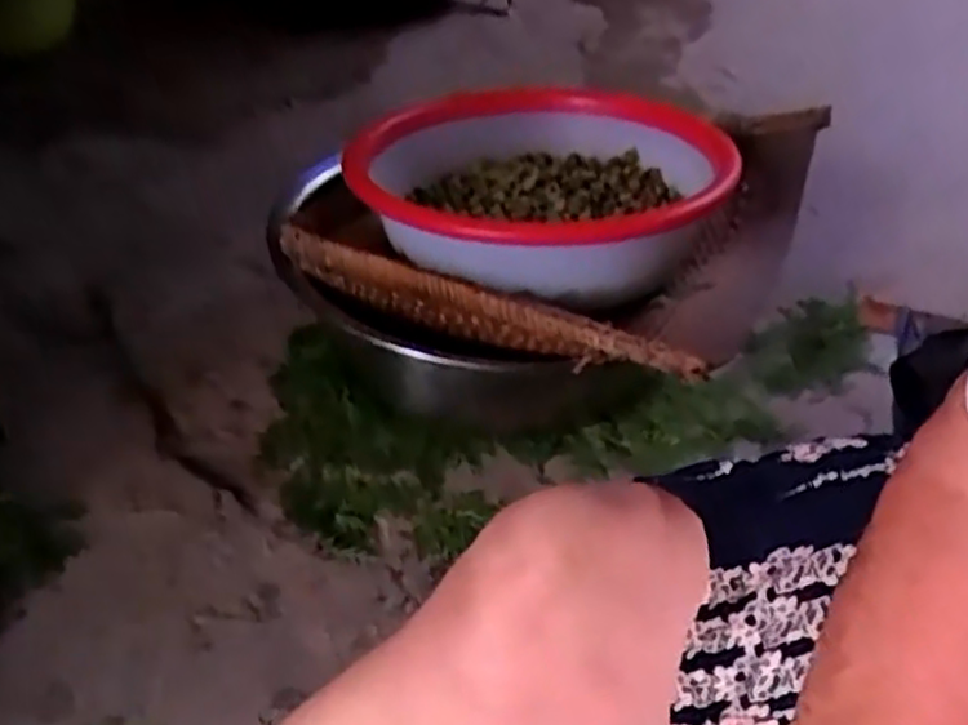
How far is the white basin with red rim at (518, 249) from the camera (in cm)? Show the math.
Opposite edges: (347, 144), (703, 222)
True span ≈ 35.4 cm
Span in the image = sqrt((703 - 347)^2 + (222 - 144)^2) = 364 px
Focal length ≈ 920 px
Depth = focal length * true span / span in the image = 920 * 35.4 / 364 = 89.5 cm
